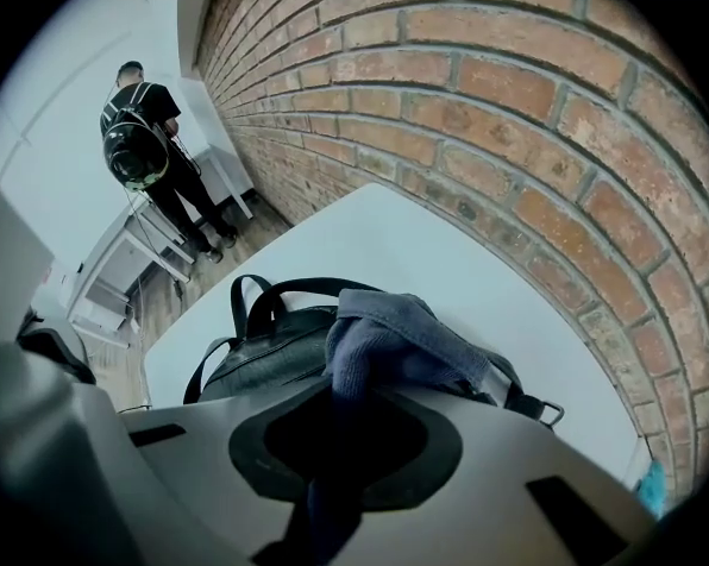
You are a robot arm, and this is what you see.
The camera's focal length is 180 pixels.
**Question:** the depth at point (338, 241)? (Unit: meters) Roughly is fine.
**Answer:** I'd estimate 0.28 meters.

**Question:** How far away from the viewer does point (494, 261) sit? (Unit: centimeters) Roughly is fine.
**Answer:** That's 24 centimeters.

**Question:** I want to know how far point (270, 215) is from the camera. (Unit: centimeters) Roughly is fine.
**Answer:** Somewhere near 155 centimeters.

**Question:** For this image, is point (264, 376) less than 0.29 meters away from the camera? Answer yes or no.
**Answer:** yes

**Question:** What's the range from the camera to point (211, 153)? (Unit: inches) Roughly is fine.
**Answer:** The camera is 39 inches from point (211, 153).

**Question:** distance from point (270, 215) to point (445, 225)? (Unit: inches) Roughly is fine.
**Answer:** Straight line: 66 inches.

